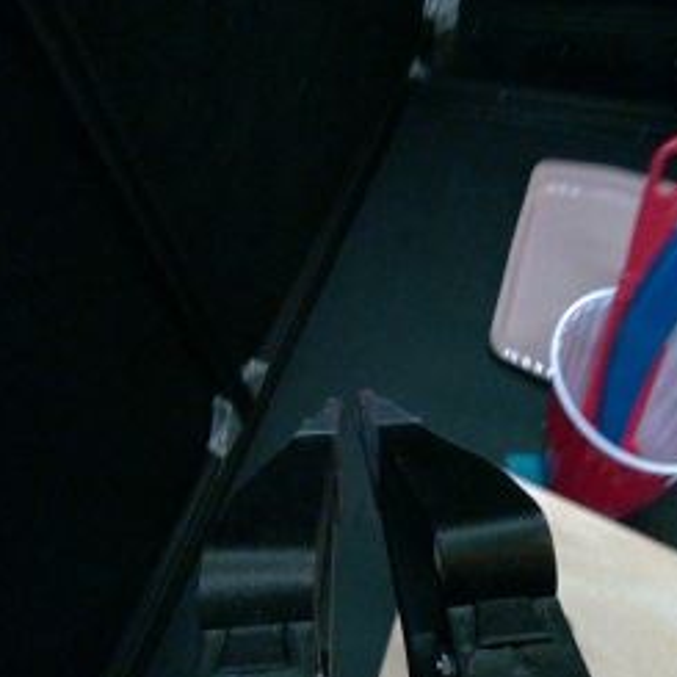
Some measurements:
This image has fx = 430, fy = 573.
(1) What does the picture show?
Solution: It shows a gripper above a dark surface, with a cup of coloured items, a flat tray and a pale board to the right.
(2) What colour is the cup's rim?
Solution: The cup's rim is white.
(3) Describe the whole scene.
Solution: A black two-fingered gripper reaches in from the bottom over a dark surface with dark walls beside it. On the right, a cup holds some coloured utensil-like items, with a flat, rounded-corner tray behind it. A pale, light wood-coloured board lies at the lower right.
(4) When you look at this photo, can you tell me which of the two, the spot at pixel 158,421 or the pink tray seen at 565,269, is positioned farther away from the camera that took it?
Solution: pink tray seen at 565,269
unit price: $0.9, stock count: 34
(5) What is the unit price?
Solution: $0.9
